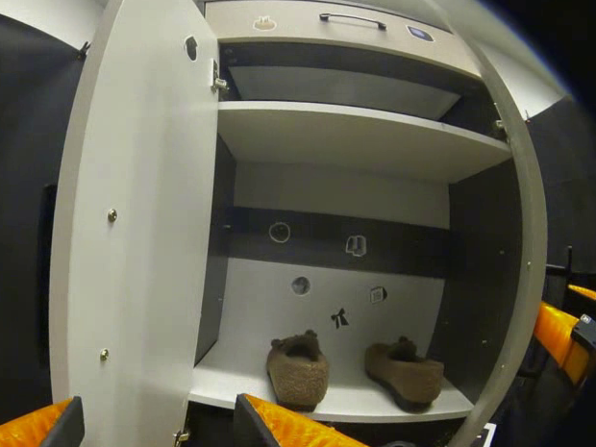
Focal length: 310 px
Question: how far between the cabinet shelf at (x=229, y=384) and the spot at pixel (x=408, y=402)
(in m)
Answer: 0.27

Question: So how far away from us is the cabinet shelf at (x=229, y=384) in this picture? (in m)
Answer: 0.38

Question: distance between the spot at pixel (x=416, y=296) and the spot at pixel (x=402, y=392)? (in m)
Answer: 0.32

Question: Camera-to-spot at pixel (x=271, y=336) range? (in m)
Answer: 0.61

